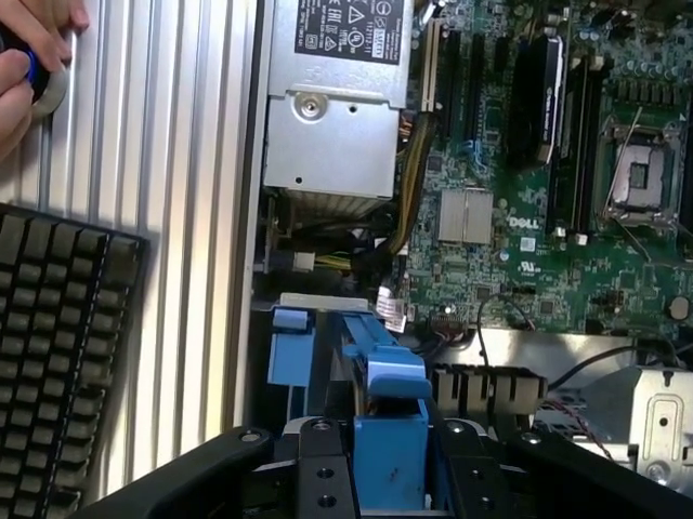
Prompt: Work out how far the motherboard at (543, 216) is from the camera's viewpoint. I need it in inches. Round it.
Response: approx. 14 in

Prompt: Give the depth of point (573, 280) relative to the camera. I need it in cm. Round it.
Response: approx. 37 cm

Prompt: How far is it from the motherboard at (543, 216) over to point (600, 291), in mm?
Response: approx. 85 mm

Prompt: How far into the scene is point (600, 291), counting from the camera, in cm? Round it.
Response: approx. 37 cm

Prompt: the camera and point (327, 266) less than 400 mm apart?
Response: yes

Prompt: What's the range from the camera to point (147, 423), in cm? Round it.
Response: approx. 37 cm

